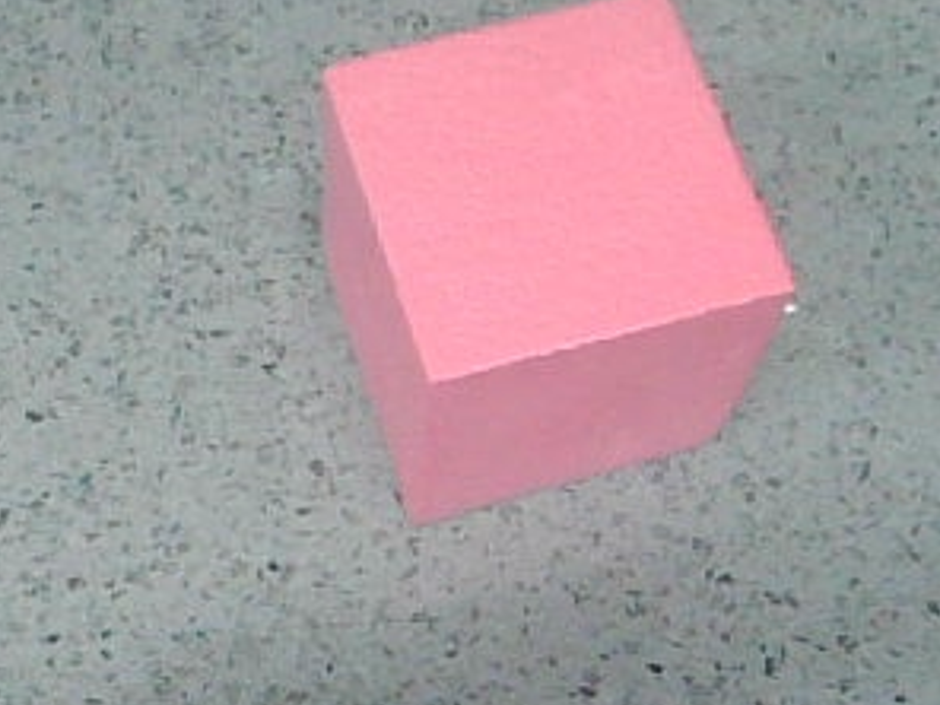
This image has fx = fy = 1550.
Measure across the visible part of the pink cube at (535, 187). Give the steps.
True size ~ 7.7 cm
Opposite edges: (490, 27), (615, 463)
Apparent size = sqrt((615 - 490)**2 + (463 - 27)**2) = 454 px
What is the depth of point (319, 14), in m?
0.32
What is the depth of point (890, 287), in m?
0.30
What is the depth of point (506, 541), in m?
0.28
